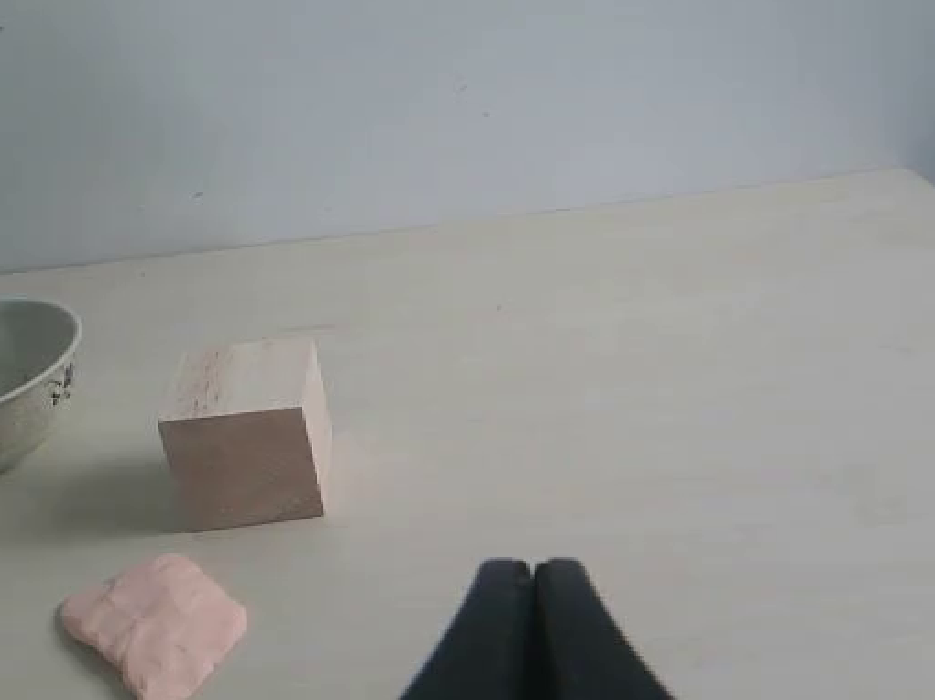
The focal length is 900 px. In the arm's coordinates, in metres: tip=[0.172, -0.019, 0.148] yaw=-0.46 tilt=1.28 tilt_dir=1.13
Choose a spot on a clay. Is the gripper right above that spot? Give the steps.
Clay: pixel (153, 629)
Going straight down, the gripper lands: below the picture
Offset right in the picture ≈ -0.151 m
Offset up in the picture ≈ 0.144 m
Picture right, in the arm's axes = (cos(yaw), sin(yaw)) = (cos(-0.46), sin(-0.46)) = (0.896, -0.444)
Picture up, in the arm's axes = (-sin(yaw), cos(yaw)) = (0.444, 0.896)
Move = offset right × picture right + offset up × picture up = -0.151 × (0.896, -0.444) + 0.144 × (0.444, 0.896) = (-0.071, 0.196) m
New position = tip + move = (0.172, -0.019) + (-0.071, 0.196) = (0.101, 0.177) m
Length of the move = √((-0.071)² + 0.196²) = 0.208 m
Lined up (within 0.02 m)? 0.208 ≥ 0.02, so no
